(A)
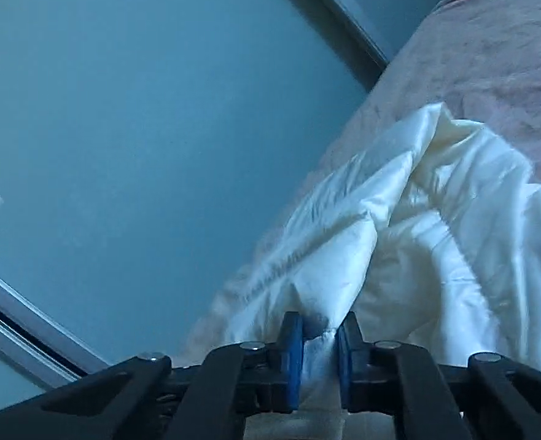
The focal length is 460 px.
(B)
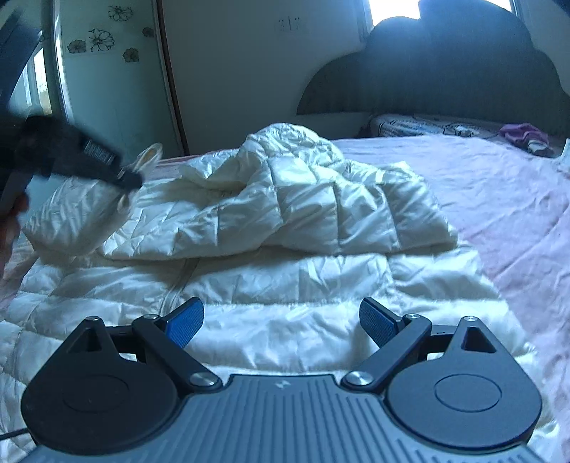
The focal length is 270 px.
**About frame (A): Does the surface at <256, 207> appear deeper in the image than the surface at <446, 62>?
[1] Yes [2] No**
1

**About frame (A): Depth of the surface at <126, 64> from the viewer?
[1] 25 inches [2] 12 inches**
1

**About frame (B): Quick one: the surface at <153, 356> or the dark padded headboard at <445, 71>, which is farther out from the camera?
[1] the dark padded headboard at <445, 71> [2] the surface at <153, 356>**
1

